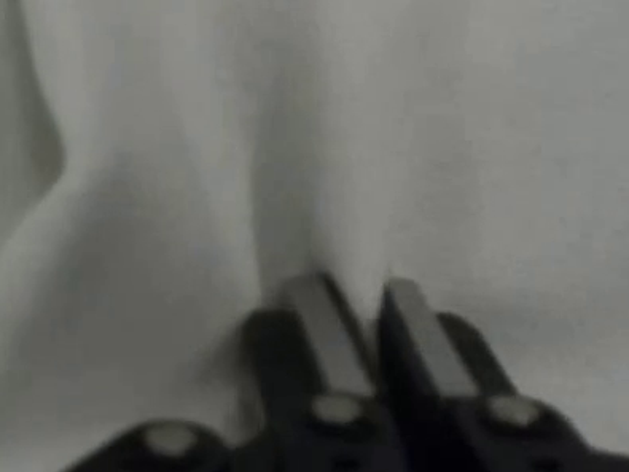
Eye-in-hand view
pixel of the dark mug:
no dark mug in this image
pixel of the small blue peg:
can't see any small blue peg
